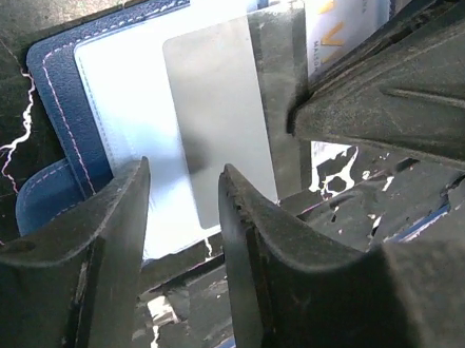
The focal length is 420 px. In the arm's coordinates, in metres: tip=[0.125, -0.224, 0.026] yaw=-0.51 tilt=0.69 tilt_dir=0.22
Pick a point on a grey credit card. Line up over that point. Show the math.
Grey credit card: pixel (215, 112)
Going straight down, the gripper lands at: (169, 162)
Error right in the picture ≈ 0.019 m
Error up in the picture ≈ 0.017 m
Picture right, in the arm's axes = (cos(yaw), sin(yaw)) = (cos(-0.51), sin(-0.51)) = (0.873, -0.488)
Picture up, in the arm's axes = (-sin(yaw), cos(yaw)) = (0.488, 0.873)
Move = error right × picture right + error up × picture up = 0.019 × (0.873, -0.488) + 0.017 × (0.488, 0.873) = (0.025, 0.006) m
Target = tip + move = (0.125, -0.224) + (0.025, 0.006) = (0.150, -0.218) m
Distance to move = √(0.025² + 0.006²) = 0.026 m
Already lined up (within 0.02 m)? 0.026 ≥ 0.02, so no
